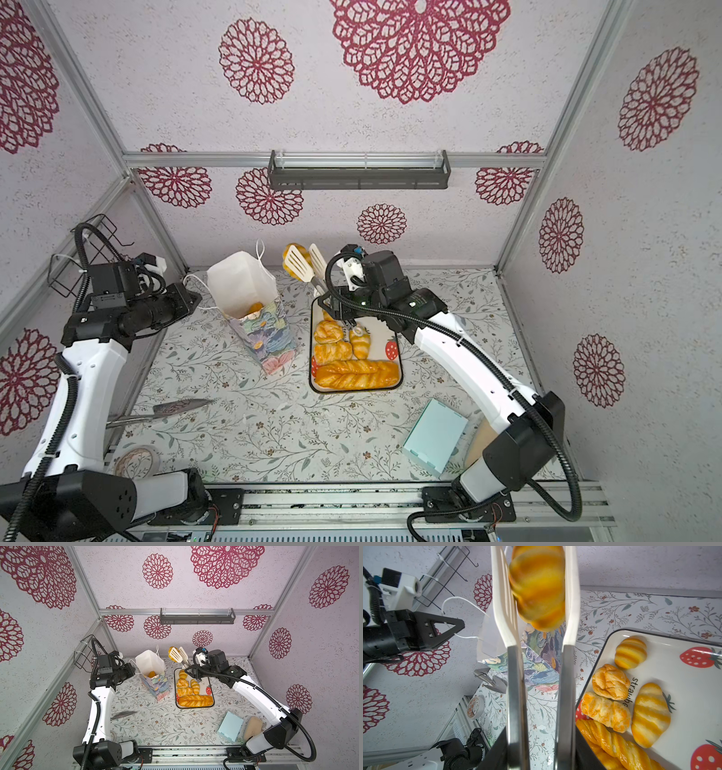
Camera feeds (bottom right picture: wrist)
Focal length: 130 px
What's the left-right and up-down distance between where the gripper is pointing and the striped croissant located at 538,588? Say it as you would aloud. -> One millimetre left and eighty-seven millimetres up.
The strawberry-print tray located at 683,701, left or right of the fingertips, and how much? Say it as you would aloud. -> Three hundred twelve millimetres right.
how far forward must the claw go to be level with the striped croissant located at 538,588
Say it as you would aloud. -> Forty-five millimetres.
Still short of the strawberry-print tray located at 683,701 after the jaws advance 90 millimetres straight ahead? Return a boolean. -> True
